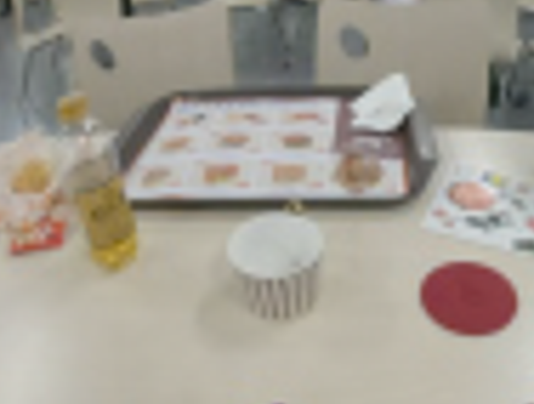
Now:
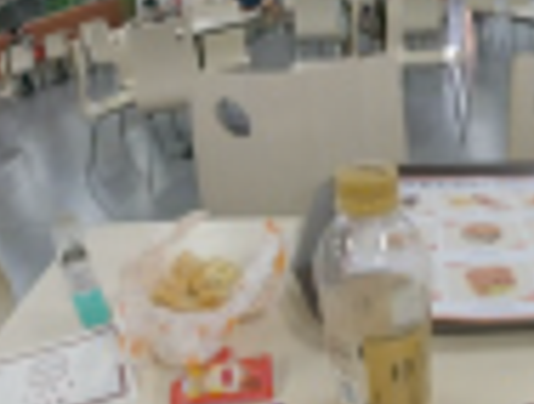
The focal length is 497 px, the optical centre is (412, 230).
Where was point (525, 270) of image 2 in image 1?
[248, 166]
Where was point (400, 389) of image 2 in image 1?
[100, 227]
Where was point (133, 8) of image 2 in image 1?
out of view
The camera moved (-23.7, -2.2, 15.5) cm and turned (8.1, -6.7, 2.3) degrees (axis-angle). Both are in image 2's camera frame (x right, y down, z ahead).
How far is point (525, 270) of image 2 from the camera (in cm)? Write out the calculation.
Same point in image 1: (248, 166)
Lens distortion: too large to triangulate
Depth by eye ≈ 45.9 cm
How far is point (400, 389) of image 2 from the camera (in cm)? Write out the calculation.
Same point in image 1: (100, 227)
Lens distortion: too large to triangulate
Depth by eye ≈ 27.1 cm
